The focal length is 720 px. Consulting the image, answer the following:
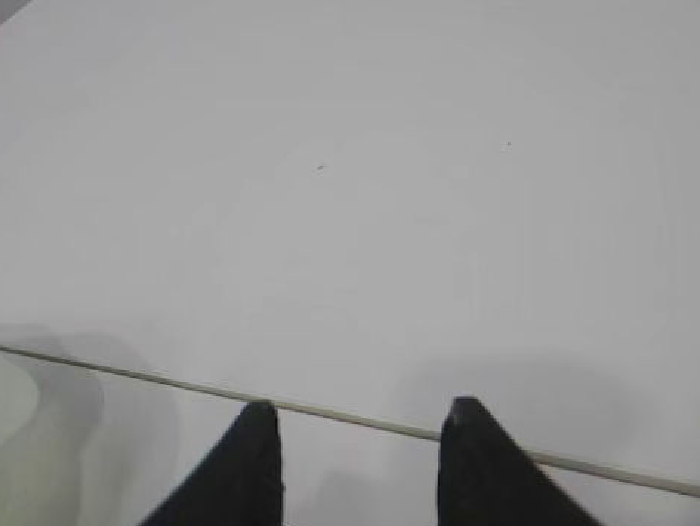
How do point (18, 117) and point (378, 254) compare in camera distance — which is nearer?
point (378, 254)

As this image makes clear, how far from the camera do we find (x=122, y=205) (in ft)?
1.67

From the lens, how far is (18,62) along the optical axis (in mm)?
759

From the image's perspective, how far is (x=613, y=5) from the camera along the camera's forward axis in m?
0.50

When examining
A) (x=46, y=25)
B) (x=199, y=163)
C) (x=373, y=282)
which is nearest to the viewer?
(x=373, y=282)

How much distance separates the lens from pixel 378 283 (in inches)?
15.00

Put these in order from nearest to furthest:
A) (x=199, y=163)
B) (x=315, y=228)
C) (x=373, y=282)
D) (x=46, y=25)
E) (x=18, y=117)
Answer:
(x=373, y=282), (x=315, y=228), (x=199, y=163), (x=18, y=117), (x=46, y=25)

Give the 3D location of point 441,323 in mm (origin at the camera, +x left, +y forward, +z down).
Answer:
(-44, 349, 29)

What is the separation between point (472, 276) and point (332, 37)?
0.31 metres

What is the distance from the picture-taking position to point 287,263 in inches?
16.29

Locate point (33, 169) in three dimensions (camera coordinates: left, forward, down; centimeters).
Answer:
(25.1, 58.3, -7.4)

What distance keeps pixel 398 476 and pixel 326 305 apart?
0.361ft

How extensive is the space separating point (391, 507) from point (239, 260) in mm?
189

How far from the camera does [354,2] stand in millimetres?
624

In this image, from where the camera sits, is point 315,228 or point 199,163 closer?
point 315,228

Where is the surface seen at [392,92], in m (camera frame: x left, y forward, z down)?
(-0.030, 0.507, -0.119)

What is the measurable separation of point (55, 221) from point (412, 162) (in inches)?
10.21

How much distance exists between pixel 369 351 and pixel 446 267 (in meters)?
0.06

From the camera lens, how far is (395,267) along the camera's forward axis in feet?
1.27

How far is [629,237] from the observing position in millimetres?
352

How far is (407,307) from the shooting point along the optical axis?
0.36 meters

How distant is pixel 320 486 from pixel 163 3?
602 millimetres

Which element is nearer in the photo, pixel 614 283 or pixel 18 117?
pixel 614 283
